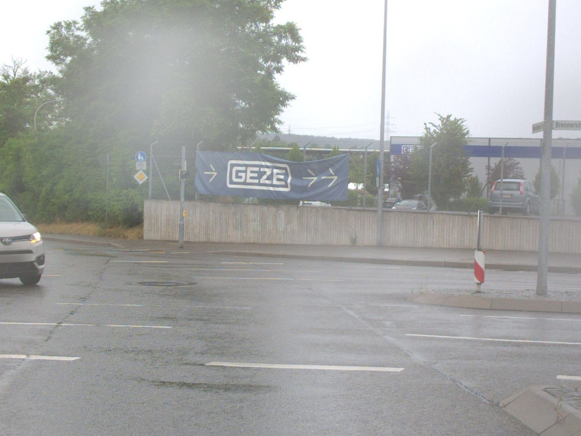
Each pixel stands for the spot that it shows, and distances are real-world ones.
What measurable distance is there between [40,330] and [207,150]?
1201 inches

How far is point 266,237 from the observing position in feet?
142

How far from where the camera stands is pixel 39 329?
1482cm

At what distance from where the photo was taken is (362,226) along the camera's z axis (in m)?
40.5

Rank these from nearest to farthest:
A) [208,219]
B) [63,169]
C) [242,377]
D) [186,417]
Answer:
[186,417] → [242,377] → [208,219] → [63,169]

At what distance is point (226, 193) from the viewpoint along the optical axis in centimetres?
4459

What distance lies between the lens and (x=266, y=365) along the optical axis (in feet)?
39.4

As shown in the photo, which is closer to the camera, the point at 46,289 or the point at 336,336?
the point at 336,336

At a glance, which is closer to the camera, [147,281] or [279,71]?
[147,281]

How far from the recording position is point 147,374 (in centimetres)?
1110

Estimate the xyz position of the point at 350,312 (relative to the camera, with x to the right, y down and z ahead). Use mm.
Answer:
(829, 1298, 17769)

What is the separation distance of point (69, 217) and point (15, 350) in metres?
57.1

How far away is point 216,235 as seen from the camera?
44867 mm

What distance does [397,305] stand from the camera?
19.1m

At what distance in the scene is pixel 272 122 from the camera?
48770 mm

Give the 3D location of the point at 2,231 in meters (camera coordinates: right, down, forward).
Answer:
(-5.12, 0.24, 22.68)

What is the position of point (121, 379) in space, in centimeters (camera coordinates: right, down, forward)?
(-145, 137, 1095)

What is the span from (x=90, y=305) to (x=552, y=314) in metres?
6.66

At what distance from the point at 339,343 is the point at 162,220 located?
3362 cm

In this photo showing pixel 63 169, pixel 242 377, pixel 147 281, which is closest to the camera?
pixel 242 377

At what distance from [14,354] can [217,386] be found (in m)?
3.19

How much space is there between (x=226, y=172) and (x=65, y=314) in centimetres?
2764

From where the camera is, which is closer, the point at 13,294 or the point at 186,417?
the point at 186,417
